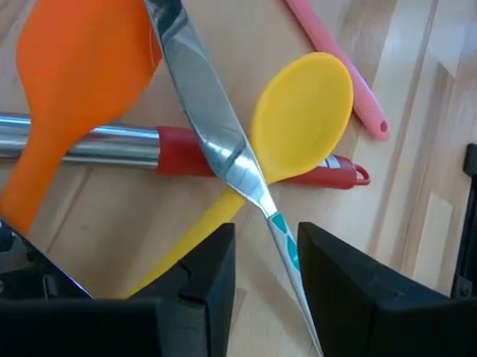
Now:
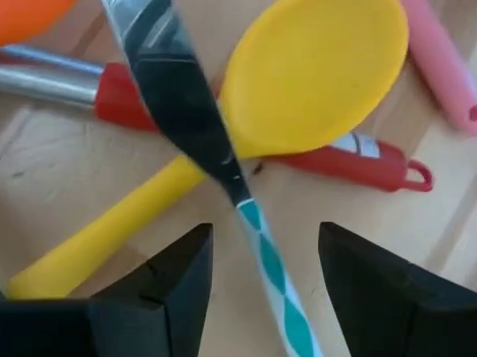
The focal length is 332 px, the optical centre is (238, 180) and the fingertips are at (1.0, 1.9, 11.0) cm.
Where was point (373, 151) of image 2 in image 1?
[336, 163]
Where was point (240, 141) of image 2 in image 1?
[265, 172]
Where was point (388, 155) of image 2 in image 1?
[344, 164]
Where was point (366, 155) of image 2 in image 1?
[333, 167]
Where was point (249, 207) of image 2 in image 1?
[277, 218]
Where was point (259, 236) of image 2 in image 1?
[286, 237]
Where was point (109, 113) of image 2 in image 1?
[169, 165]
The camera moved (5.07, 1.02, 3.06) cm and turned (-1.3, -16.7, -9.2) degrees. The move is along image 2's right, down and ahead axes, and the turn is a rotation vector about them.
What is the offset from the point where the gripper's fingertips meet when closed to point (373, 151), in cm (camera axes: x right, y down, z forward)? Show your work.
Match in image 1: (336, 163)
Lens distortion: small
With the camera's turn undone = (336, 163) rotated by (1.3, 16.7, 9.2) degrees = (457, 179)
Shift in x = 457 - 373 = 84 px
Pixels from centre = 457 - 238 = 219 px
Depth = (focal length × move right - pixels from centre × move ahead) / shift = (332 × 5.07 - 219 × 3.06) / 84 = (1683.24 - 670.14) / 84 = 1013.1 / 84 = 12.1 cm
Right of the camera = (x - centre x) × depth / focal length = (373 - 238) × 12.1 / 332 = 4.9 cm
Down from the camera = (y - centre y) × depth / focal length = (151 - 180) × 12.1 / 332 = -1.1 cm
Offset = (right, down, depth) - fingertips = (4.9, -1.1, 12.1) - (1.0, 1.9, 11.0) = (3.9, -3.0, 1.1) cm
Between the fingers? no
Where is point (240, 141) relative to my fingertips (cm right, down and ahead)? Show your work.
Match in image 1: (265, 172)
Lens distortion: small
With the camera's turn undone = (265, 172) rotated by (1.3, 16.7, 9.2) degrees = (369, 177)
Shift in x = 369 - 240 = 129 px
Pixels from centre = 369 - 238 = 131 px
Depth = (focal length × move right - pixels from centre × move ahead) / shift = (332 × 5.07 - 131 × 3.06) / 129 = (1683.24 - 400.86) / 129 = 1282.38 / 129 = 9.9 cm
Right of the camera = (x - centre x) × depth / focal length = (240 - 238) × 9.9 / 332 = 0.1 cm
Down from the camera = (y - centre y) × depth / focal length = (141 - 180) × 9.9 / 332 = -1.2 cm
Offset = (right, down, depth) - fingertips = (0.1, -1.2, 9.9) - (1.0, 1.9, 11.0) = (-0.9, -3.1, -1.1) cm
Between the fingers? no
